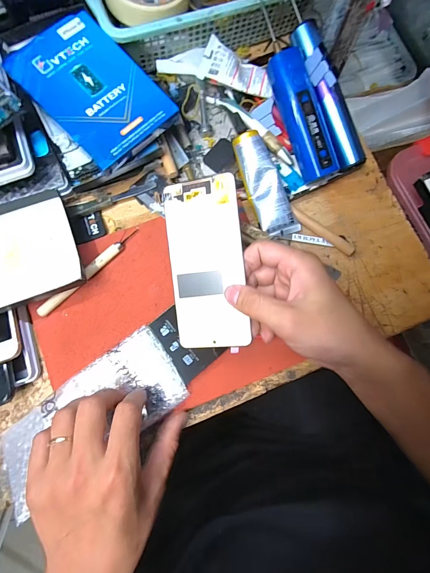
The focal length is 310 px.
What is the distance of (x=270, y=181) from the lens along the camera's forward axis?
1.085 ft

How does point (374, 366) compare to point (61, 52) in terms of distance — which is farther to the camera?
point (61, 52)

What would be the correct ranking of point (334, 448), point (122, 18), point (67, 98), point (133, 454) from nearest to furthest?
point (133, 454)
point (67, 98)
point (122, 18)
point (334, 448)

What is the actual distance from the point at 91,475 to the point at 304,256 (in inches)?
9.03

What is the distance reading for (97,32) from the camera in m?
0.30

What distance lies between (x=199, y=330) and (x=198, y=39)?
325mm

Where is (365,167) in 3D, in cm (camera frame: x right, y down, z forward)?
(17.8, -14.1, 36.3)

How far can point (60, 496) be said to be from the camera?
218 mm

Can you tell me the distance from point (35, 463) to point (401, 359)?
0.29 metres

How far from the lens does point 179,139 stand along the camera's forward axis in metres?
0.35

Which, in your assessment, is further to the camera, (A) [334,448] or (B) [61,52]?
(A) [334,448]

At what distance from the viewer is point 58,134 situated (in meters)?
0.31

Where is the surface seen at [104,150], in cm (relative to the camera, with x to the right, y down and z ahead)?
(-10.7, -13.1, 29.7)

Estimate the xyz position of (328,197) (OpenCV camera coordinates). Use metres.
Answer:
(0.132, -0.104, 0.359)

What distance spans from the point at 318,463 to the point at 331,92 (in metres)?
0.44

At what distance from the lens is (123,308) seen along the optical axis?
327 mm

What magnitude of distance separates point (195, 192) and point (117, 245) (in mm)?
107

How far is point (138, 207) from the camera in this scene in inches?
13.83

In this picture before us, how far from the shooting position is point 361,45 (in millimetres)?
497

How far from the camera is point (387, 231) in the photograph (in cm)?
35.2

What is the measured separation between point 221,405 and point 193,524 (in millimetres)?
207

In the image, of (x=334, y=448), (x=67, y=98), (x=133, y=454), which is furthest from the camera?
(x=334, y=448)

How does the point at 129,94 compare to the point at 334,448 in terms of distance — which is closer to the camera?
the point at 129,94
